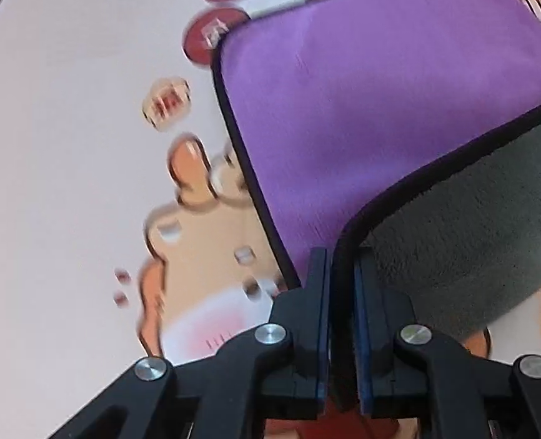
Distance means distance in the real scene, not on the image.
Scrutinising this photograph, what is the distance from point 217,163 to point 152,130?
56mm

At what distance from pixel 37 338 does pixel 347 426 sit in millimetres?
207

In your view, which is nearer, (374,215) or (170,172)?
(374,215)

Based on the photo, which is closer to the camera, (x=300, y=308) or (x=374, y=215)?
(x=300, y=308)

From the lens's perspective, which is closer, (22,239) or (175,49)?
(22,239)

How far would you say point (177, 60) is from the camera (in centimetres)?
26.8

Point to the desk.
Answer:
(41, 90)

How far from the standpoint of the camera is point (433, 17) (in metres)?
0.253

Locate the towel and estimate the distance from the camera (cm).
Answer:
[398,96], 23.7 cm

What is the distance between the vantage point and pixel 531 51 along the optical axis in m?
0.238

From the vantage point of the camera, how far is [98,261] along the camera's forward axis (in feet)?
0.764

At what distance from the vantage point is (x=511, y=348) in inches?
7.55

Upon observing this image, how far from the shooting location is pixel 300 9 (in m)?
0.266

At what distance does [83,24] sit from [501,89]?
363 mm

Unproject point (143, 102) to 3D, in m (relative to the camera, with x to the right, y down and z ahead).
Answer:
(-0.095, -0.081, 0.261)

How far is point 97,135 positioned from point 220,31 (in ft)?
0.404

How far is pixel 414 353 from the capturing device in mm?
74

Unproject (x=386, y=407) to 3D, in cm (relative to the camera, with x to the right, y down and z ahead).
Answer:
(2.2, 4.0, 7.0)

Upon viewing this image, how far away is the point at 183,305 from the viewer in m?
0.221
